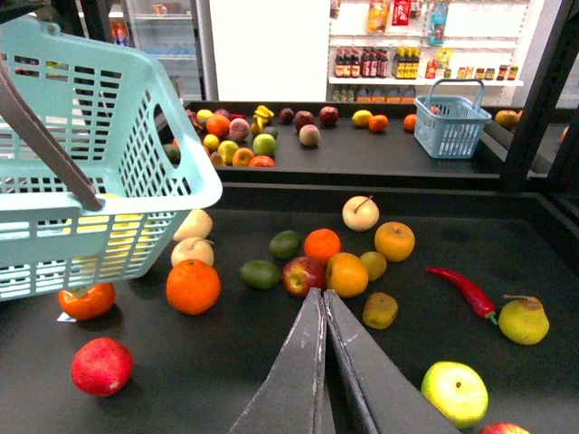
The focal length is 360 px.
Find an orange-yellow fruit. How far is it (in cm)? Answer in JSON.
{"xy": [346, 274], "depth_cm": 68.0}
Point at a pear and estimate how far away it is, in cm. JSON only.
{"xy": [524, 320], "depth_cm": 59.4}
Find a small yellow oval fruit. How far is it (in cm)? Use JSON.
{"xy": [373, 264], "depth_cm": 73.9}
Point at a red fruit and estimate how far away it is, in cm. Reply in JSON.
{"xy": [102, 366], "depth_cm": 49.9}
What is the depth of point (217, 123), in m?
1.53
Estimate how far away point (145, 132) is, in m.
0.50
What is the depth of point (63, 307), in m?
0.62
